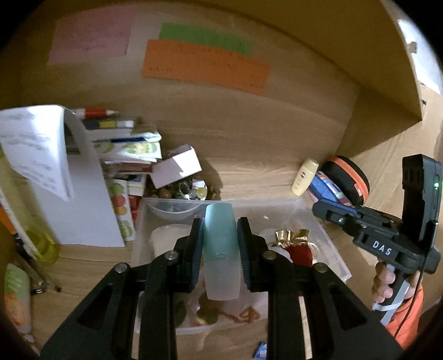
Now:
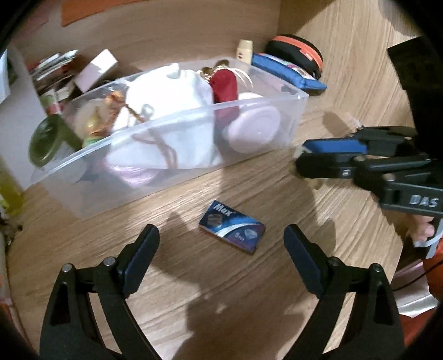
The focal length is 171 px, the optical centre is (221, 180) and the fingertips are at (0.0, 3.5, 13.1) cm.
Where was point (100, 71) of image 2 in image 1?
[181, 174]
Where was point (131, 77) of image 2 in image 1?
[215, 202]
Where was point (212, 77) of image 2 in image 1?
[293, 245]
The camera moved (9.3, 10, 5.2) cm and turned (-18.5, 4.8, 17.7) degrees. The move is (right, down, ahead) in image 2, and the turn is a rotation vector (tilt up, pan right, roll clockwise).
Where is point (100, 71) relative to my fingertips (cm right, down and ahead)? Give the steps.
In image 1: (181, 174)
Lens distortion: too large to triangulate
Estimated depth ≈ 16.6 cm
Right of the camera ≈ -17.9 cm
Down from the camera ≈ -16.1 cm
Offset = (right, down, depth) − fingertips = (-17.9, -16.1, 16.6) − (0.0, 3.5, 13.1) = (-17.9, -19.6, 3.5) cm
Would the fingertips close on that exact spot? no
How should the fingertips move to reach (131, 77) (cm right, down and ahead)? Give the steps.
In image 1: (215, 202)
Lens distortion: too large to triangulate
Estimated depth ≈ 17.6 cm
Right of the camera ≈ -12.2 cm
Down from the camera ≈ -13.8 cm
Offset = (right, down, depth) − fingertips = (-12.2, -13.8, 17.6) − (0.0, 3.5, 13.1) = (-12.2, -17.3, 4.5) cm
Would the fingertips close on that exact spot? no
